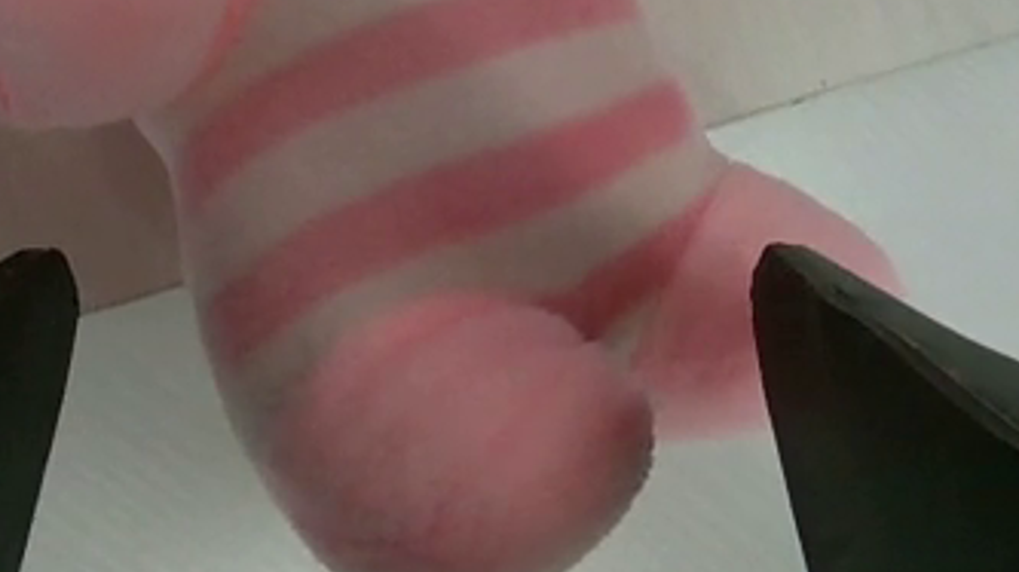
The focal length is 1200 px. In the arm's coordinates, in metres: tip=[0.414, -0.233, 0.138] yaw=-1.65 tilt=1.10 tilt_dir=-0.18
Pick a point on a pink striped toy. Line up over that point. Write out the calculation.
Pink striped toy: at (387, 123)
Spot straight below the gripper: (408, 278)
Error right in the image ≈ -0.005 m
Error up in the image ≈ 0.017 m
Image right, in the arm's axes = (cos(yaw), sin(yaw)) = (cos(-1.65), sin(-1.65)) = (-0.079, -0.997)
Image up, in the arm's axes = (-sin(yaw), cos(yaw)) = (0.997, -0.079)
Move = error right × image right + error up × image up = -0.005 × (-0.079, -0.997) + 0.017 × (0.997, -0.079) = (0.017, 0.004) m
Goal = tip + move = (0.414, -0.233) + (0.017, 0.004) = (0.431, -0.229) m
Distance to move = √(0.017² + 0.004²) = 0.017 m
Lined up already (within 0.02 m)? 0.017 < 0.02, so yes
